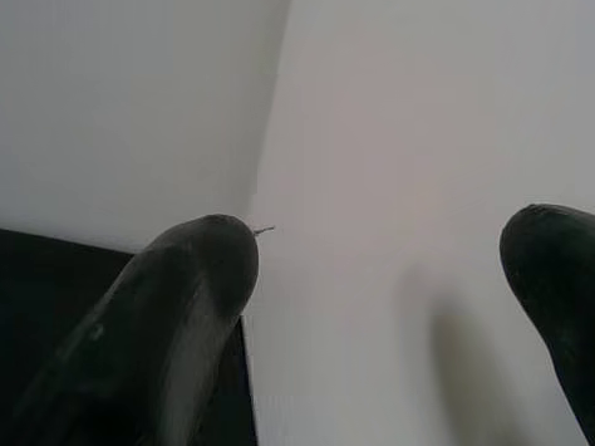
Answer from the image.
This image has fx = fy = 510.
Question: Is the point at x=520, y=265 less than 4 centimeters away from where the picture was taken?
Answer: no

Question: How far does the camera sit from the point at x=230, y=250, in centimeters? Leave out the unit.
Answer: 8.8

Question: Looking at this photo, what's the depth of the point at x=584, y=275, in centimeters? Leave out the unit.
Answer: 7.0

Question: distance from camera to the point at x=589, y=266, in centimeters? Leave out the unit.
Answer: 7.0

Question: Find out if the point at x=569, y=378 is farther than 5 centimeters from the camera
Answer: yes

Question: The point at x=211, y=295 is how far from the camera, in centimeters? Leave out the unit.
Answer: 7.8

